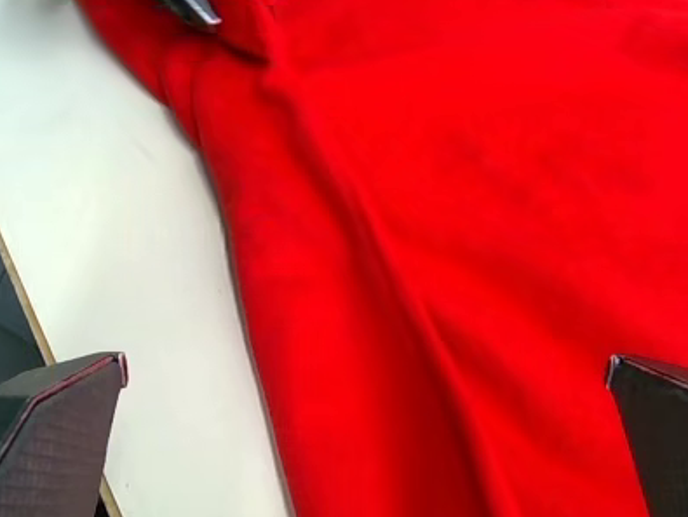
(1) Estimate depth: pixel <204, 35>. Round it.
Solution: The camera sees pixel <204, 35> at a depth of 28 centimeters.
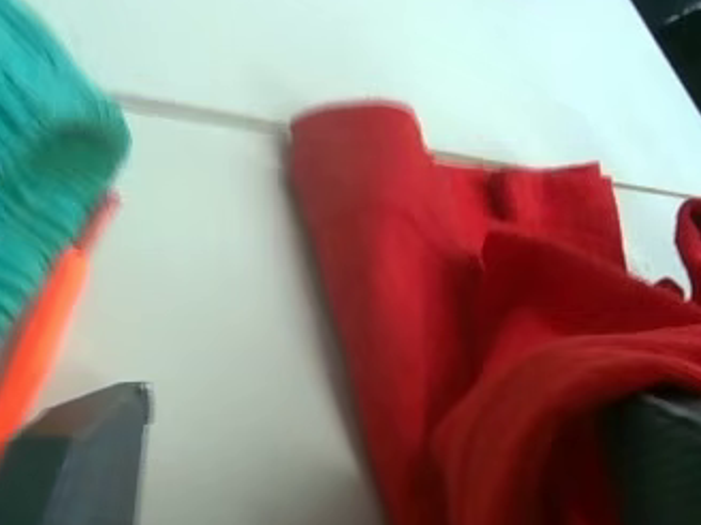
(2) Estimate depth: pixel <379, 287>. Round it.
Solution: The camera sees pixel <379, 287> at a depth of 16 centimeters.
